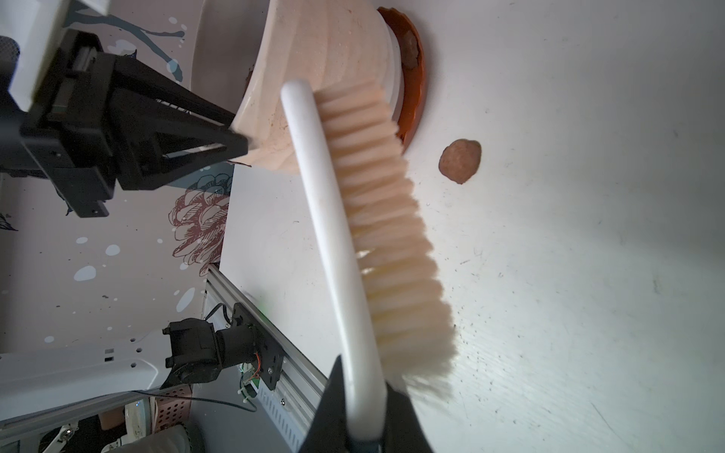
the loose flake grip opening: 3.9 cm
